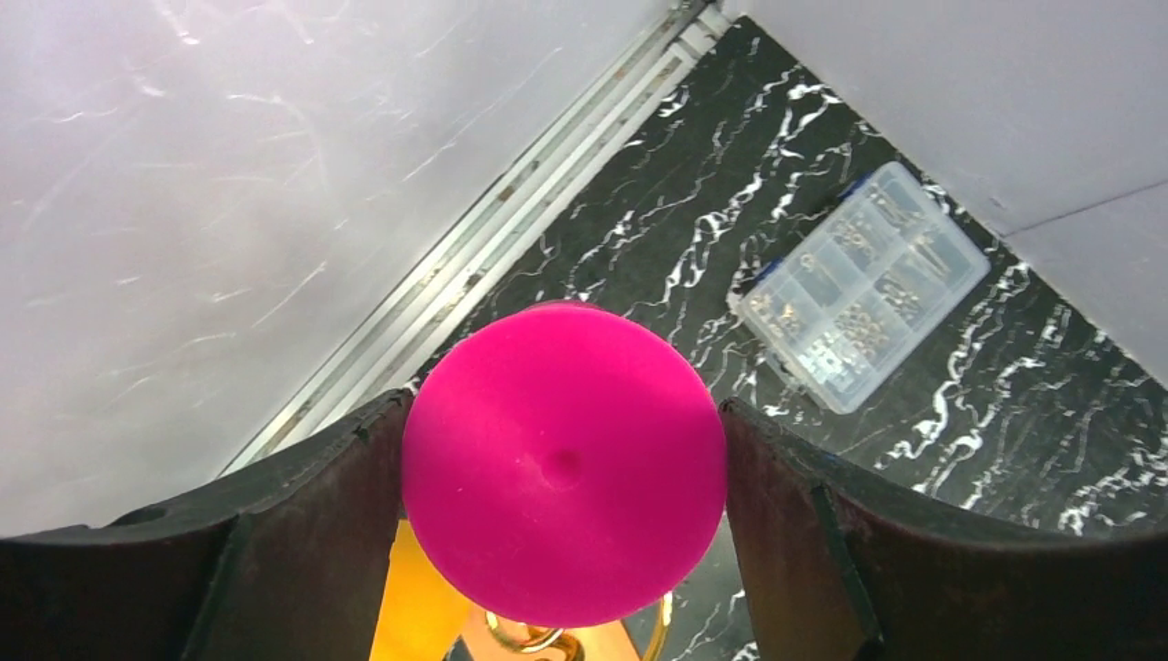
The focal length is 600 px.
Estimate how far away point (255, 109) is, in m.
0.226
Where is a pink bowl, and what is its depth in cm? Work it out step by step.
Position in the image: (565, 446)
Endpoints: (429, 557), (698, 378)
Apparent size = sqrt((698 - 429)**2 + (557 - 378)**2) = 323 px
Actual size ~ 7.1 cm
Depth = focal length * actual size / apparent size = 600 * 7.1 / 323 = 13.2 cm
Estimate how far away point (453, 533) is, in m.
0.128
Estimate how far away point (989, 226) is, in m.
0.585
